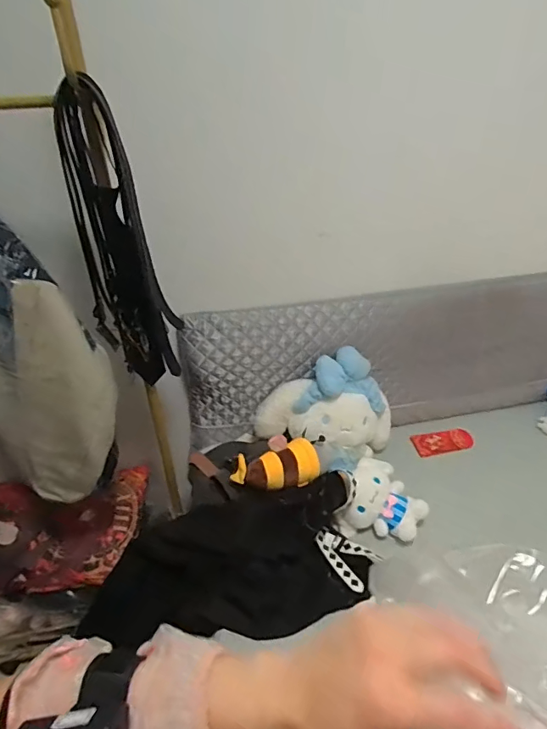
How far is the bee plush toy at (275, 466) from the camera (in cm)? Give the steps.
Endpoints: (229, 475), (320, 462)
Actual size ≈ 23.2 cm
Size in pixels = √((320 - 229)² + (475 - 462)²) = 92 px
Focal length ≈ 480 px
Distance = focal length × actual size / size in pixels = 480 × 23.2 / 92 = 121.0 cm
